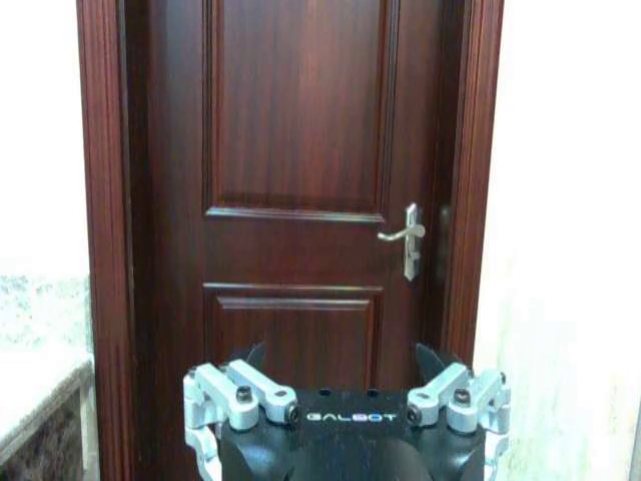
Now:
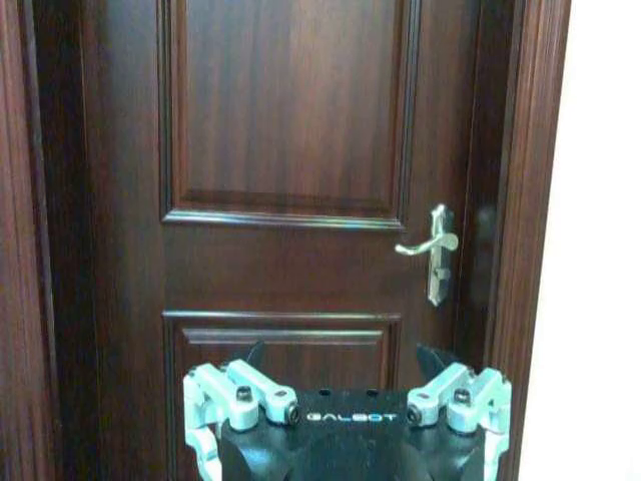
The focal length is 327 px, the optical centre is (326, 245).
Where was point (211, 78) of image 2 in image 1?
[241, 109]
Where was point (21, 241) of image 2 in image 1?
[114, 228]
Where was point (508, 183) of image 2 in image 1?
[458, 187]
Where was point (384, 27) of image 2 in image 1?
[369, 71]
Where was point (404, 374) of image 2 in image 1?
[387, 333]
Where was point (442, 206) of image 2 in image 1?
[413, 204]
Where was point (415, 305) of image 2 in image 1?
[394, 280]
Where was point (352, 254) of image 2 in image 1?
[345, 240]
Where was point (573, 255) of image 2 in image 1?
[509, 240]
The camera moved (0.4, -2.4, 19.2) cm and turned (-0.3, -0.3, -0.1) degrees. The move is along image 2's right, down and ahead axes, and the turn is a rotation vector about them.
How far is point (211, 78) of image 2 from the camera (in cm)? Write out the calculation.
In image 1: (241, 109)
Lens distortion: small, but non-square pixels can throw off triangulation
Depth by eye ≈ 54.3 cm
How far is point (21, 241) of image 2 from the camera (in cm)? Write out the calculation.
In image 1: (114, 228)
Lens distortion: small
Corrected for the turn = (114, 228) rotated by (0.3, 0.3, 0.1) degrees = (116, 226)
Parallax in x = 116 − 21 = 95 px
Pixels from centre = 116 − 326 = -210 px
Depth = (focal length × move right − pixels from centre × move ahead) ÷ parallax = (327 × 0.4 − (-210) × 19.2) ÷ 95 = (130.8 − (-4032)) ÷ 95 = 4162.8 ÷ 95 = 43.8 cm
